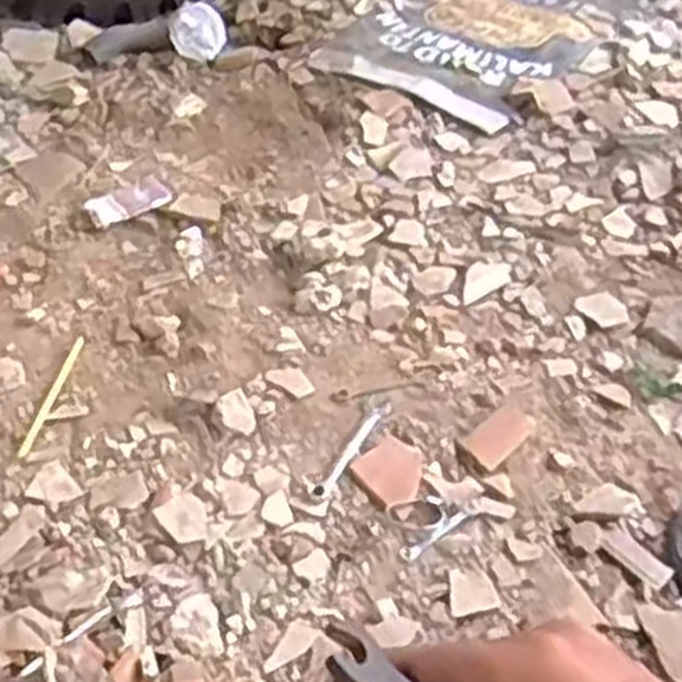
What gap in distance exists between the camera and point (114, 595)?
3.444ft

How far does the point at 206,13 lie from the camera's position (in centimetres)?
179.7

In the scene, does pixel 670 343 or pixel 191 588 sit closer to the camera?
pixel 191 588

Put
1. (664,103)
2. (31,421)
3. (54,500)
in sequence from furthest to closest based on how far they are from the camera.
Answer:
(664,103) → (31,421) → (54,500)

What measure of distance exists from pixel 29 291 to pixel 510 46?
91.0cm

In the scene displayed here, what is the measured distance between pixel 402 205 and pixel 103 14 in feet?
2.486

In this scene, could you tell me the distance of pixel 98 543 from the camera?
1090 millimetres

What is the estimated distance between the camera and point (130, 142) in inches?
64.28

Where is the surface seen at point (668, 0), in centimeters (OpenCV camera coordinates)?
(58.6, -60.9, 188.2)

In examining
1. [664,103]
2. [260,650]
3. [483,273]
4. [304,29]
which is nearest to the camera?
[260,650]

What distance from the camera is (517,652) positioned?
0.298m

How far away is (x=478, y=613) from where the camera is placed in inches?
40.92

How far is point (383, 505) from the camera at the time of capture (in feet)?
3.685

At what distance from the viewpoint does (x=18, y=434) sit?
1.228 m

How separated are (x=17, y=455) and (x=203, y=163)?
62.4 cm

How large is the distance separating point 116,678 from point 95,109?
3.306 feet

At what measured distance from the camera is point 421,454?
1174 millimetres

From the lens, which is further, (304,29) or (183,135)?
(304,29)

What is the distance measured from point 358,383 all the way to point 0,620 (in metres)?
0.481

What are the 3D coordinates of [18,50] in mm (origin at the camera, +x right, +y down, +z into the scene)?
(-572, -515, 1830)

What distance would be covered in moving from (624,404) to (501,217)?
1.217 ft

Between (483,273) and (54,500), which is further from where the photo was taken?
(483,273)

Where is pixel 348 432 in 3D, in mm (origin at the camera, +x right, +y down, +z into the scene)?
(9, 104, 1202)
